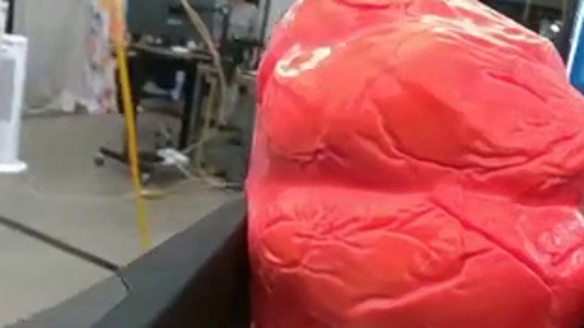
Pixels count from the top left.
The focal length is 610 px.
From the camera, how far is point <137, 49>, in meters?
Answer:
4.203 m
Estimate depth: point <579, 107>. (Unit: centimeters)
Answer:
8.8 cm
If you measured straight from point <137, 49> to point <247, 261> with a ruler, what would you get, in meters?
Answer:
4.311 m
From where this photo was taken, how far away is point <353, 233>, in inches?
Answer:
3.3 in
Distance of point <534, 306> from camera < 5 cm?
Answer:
no
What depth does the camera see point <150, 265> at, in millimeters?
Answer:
80 mm
